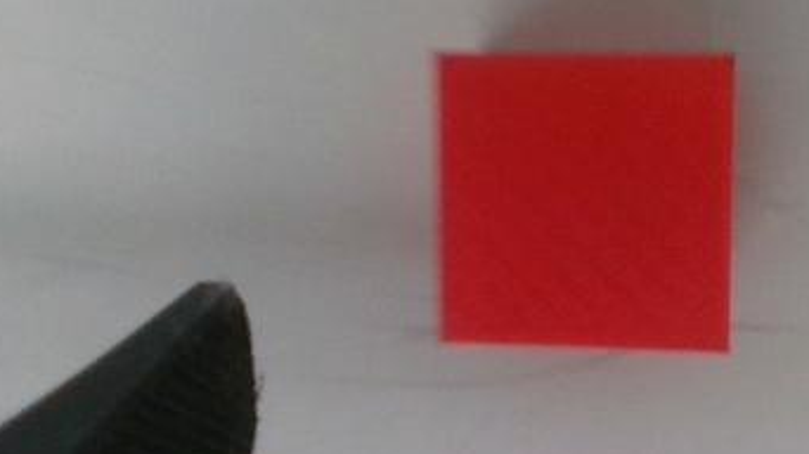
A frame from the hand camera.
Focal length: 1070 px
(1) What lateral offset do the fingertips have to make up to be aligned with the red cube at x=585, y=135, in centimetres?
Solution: Right by 0.5 cm
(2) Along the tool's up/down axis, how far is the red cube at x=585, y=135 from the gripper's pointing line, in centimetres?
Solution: Up by 0.3 cm
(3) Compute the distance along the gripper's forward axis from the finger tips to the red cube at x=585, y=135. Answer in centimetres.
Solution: Approximately 5.7 cm
